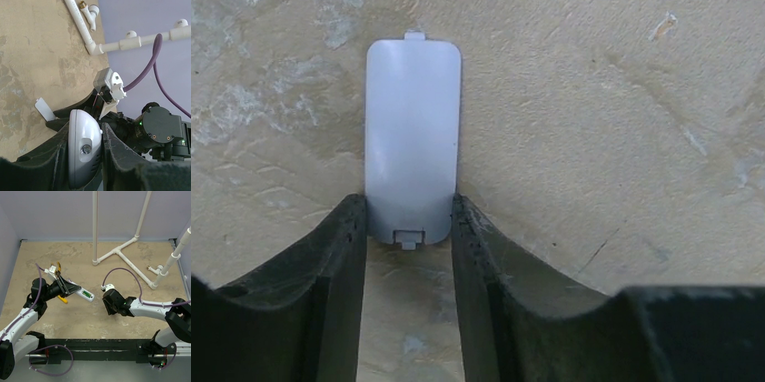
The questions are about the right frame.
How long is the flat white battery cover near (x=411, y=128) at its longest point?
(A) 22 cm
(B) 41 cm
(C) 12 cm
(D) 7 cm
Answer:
D
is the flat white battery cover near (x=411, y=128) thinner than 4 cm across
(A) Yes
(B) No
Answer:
A
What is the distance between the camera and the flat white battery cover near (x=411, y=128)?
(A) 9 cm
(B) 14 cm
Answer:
B
